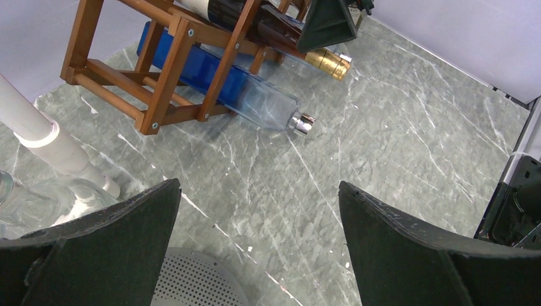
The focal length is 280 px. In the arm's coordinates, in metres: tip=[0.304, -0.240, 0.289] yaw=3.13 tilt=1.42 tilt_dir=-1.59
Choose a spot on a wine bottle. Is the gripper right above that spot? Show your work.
Wine bottle: at (273, 31)
Spot straight below the gripper: (249, 266)
Offset right in the picture ≈ 0.017 m
Offset up in the picture ≈ 0.294 m
Picture right, in the arm's axes = (cos(yaw), sin(yaw)) = (cos(3.13), sin(3.13)) = (-1.000, 0.012)
Picture up, in the arm's axes = (-sin(yaw), cos(yaw)) = (-0.012, -1.000)
Move = offset right · picture right + offset up · picture up = 0.017 · (-1.000, 0.012) + 0.294 · (-0.012, -1.000) = (-0.021, -0.294) m
Target = tip + move = (0.304, -0.240) + (-0.021, -0.294) = (0.283, -0.534) m
Distance to move = √((-0.021)² + (-0.294)²) = 0.295 m
Lined up (within 0.02 m)? 0.295 ≥ 0.02, so no
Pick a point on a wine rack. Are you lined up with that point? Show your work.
Wine rack: at (87, 72)
Spot straight below the gripper: (249, 266)
Offset right in the picture ≈ -0.202 m
Offset up in the picture ≈ 0.182 m
Picture right, in the arm's axes = (cos(yaw), sin(yaw)) = (cos(3.13), sin(3.13)) = (-1.000, 0.012)
Picture up, in the arm's axes = (-sin(yaw), cos(yaw)) = (-0.012, -1.000)
Move = offset right · picture right + offset up · picture up = -0.202 · (-1.000, 0.012) + 0.182 · (-0.012, -1.000) = (0.200, -0.184) m
Target = tip + move = (0.304, -0.240) + (0.200, -0.184) = (0.504, -0.424) m
Distance to move = √(0.200² + (-0.184)²) = 0.272 m
Lined up (within 0.02 m)? 0.272 ≥ 0.02, so no
